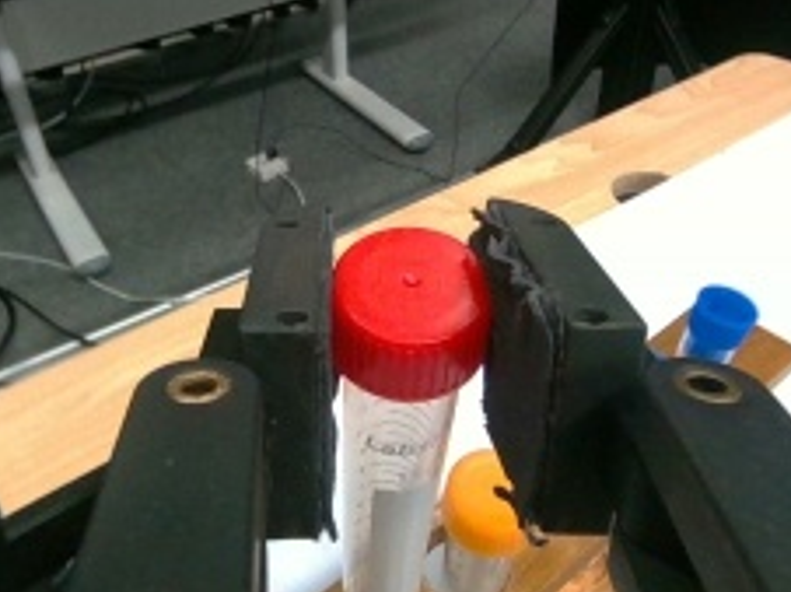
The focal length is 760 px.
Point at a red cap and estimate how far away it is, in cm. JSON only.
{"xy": [411, 324], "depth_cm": 8.9}
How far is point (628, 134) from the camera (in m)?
0.553
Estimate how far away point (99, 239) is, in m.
1.498
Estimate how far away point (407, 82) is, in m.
1.940
